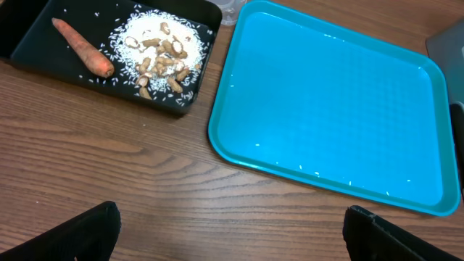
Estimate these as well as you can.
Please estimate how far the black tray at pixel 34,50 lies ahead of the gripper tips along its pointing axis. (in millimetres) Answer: 269 millimetres
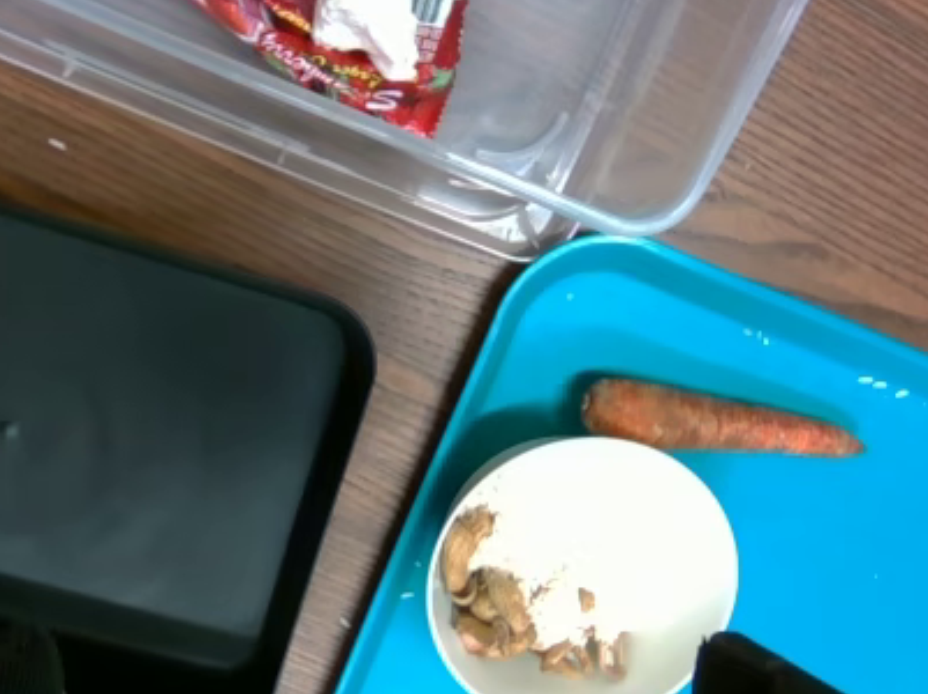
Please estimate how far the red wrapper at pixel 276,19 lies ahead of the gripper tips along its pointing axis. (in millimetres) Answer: 207 millimetres
